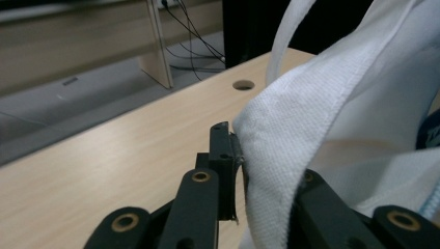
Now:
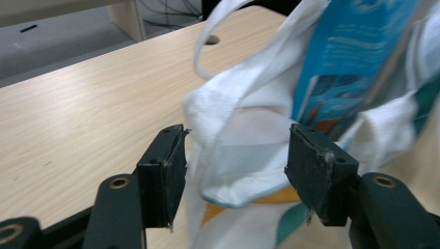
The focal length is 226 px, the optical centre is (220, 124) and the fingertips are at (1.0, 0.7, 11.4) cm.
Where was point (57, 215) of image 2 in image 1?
out of view
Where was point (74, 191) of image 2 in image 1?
out of view
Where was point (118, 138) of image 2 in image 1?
[164, 198]
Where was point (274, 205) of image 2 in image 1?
out of view
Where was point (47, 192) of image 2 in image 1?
out of view
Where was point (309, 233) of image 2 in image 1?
out of view
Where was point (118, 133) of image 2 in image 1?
[163, 192]
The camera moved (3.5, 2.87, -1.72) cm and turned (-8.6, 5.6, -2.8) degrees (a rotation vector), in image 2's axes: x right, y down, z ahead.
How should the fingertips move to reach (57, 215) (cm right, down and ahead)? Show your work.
In image 1: out of view, so can't triangulate
Depth ≈ 23.7 cm
Right of the camera = (x − centre x) × depth ÷ focal length = (57 − 220) × 23.7 ÷ 226 = -17.1 cm
Down from the camera = (y − centre y) × depth ÷ focal length = (215 − 124) × 23.7 ÷ 226 = 9.5 cm
Offset = (right, down, depth) − fingertips = (-17.1, 9.5, 23.7) − (1.0, 0.7, 11.4) = (-18.1, 8.8, 12.3) cm
Between the fingers? no
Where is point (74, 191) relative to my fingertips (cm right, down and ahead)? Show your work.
In image 1: out of view, so can't triangulate
Depth ≈ 25.6 cm
Right of the camera ≈ -16.7 cm
Down from the camera ≈ 7.6 cm
Offset = (right, down, depth) − fingertips = (-16.7, 7.6, 25.6) − (1.0, 0.7, 11.4) = (-17.7, 6.9, 14.2) cm
Between the fingers? no
